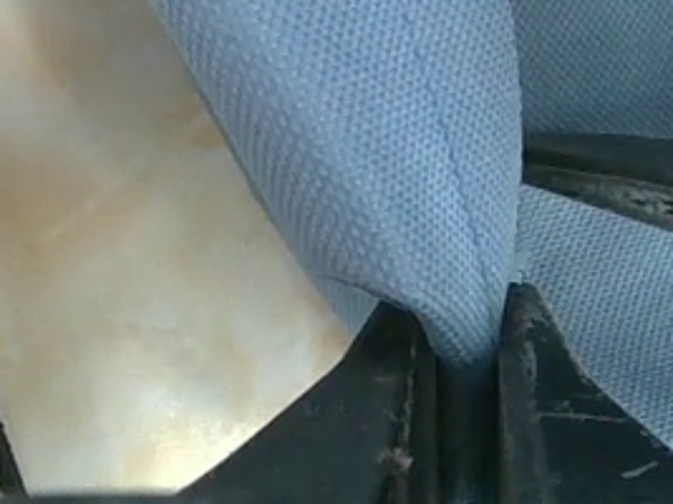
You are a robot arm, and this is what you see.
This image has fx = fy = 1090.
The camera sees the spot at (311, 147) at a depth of 11.5 centimetres.
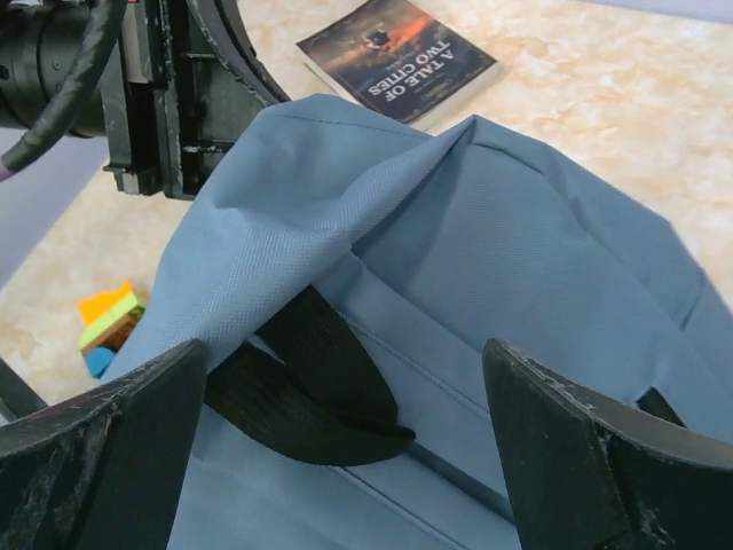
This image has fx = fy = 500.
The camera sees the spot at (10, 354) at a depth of 58.2 centimetres.
